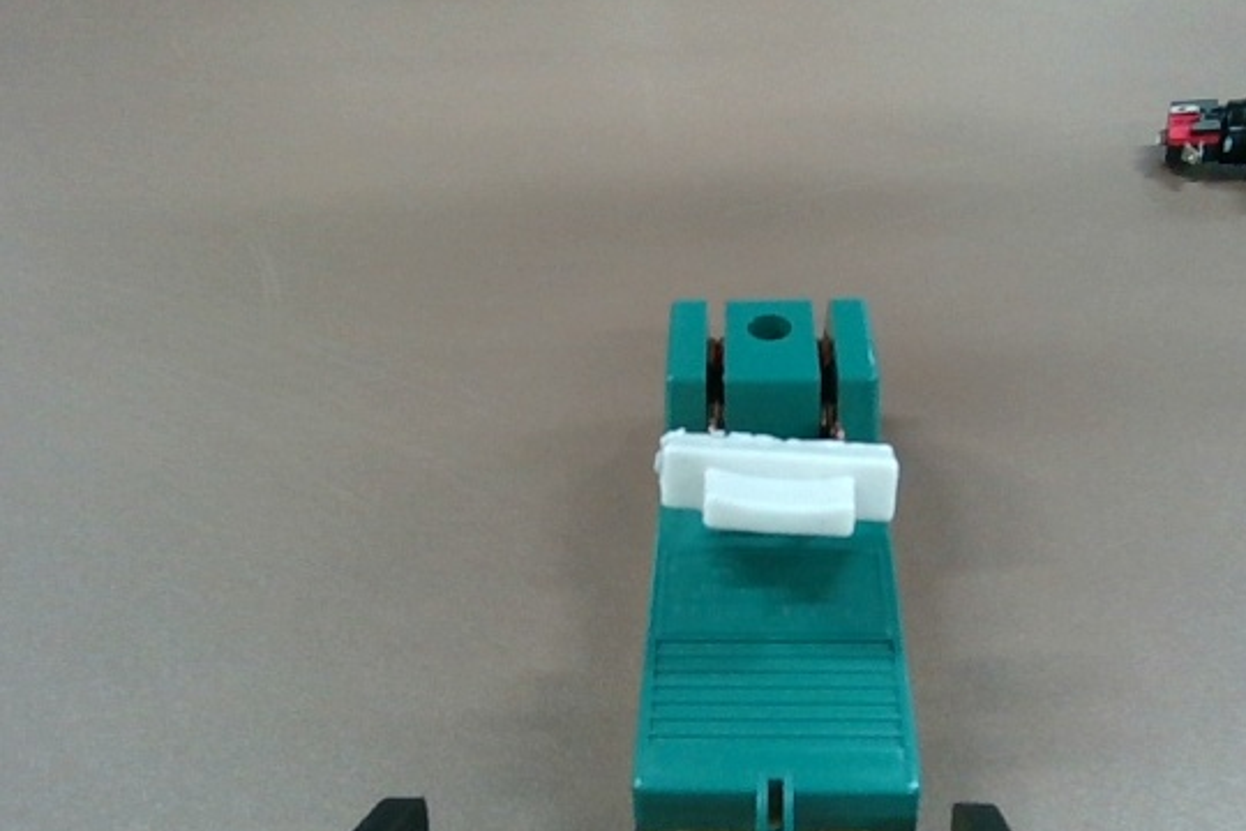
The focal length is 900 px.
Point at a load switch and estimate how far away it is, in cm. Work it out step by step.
Pixel: (774, 645)
Opposite edges: (651, 586), (896, 586)
Span in the image = 896 - 651 = 245 px
Physical span: about 4.2 cm
Depth = focal length * physical span / span in the image = 900 * 4.2 / 245 = 15.4 cm
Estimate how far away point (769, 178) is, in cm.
32.1
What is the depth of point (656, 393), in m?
0.238
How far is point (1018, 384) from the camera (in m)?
0.238
